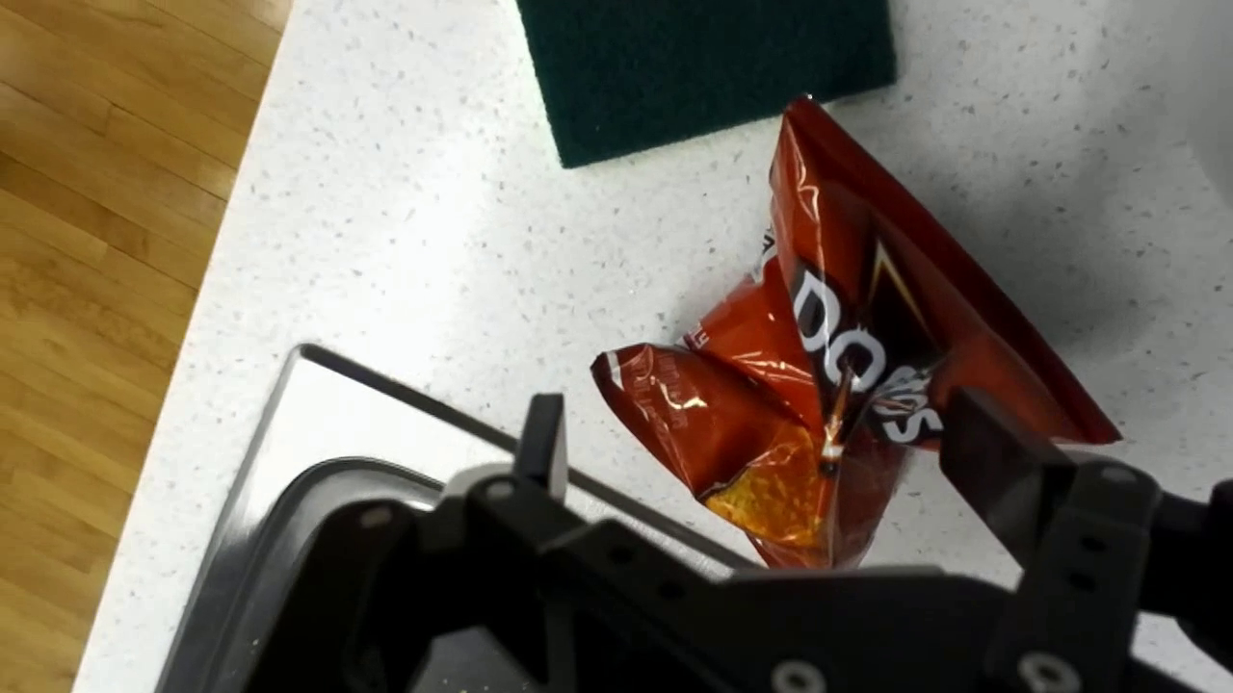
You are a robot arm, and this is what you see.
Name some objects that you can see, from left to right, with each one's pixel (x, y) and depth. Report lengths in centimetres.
stainless steel sink: [333, 433]; 29.3 cm
dark green scouring pad: [616, 78]; 22.5 cm
red Doritos chip bag: [794, 410]; 21.7 cm

